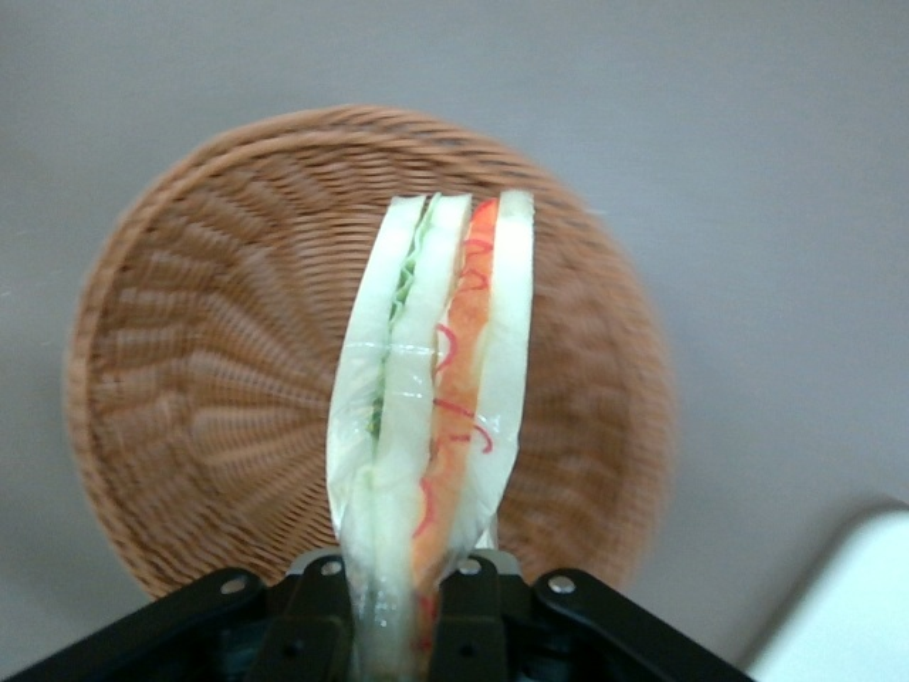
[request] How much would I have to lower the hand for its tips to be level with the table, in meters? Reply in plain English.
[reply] The drop is 0.151m.
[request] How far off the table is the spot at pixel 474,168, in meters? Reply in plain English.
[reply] It's 0.060m up.
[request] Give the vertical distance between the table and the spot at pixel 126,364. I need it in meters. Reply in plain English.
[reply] Its height is 0.040m.
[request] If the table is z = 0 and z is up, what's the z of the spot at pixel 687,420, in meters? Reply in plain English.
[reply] Its height is 0.000m.
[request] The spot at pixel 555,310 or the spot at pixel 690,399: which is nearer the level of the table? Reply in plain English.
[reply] The spot at pixel 690,399 is lower.
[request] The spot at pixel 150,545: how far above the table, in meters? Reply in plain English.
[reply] It's 0.048m up.
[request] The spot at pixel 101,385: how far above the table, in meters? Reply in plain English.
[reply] It's 0.049m up.
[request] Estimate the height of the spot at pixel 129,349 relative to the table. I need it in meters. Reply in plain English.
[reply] It's 0.039m up.
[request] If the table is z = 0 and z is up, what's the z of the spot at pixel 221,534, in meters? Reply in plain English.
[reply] It's 0.022m up.
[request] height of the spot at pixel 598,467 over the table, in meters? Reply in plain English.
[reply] It's 0.035m up.
